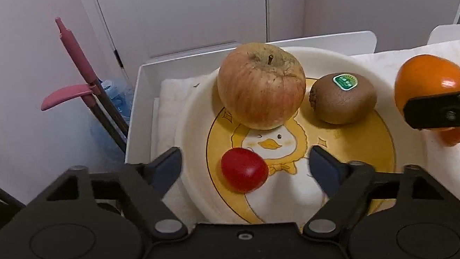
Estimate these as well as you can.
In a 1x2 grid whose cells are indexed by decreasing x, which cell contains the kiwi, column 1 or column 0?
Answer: column 0
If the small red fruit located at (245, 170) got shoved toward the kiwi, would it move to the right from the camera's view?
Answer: yes
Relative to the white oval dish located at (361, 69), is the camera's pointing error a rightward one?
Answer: no
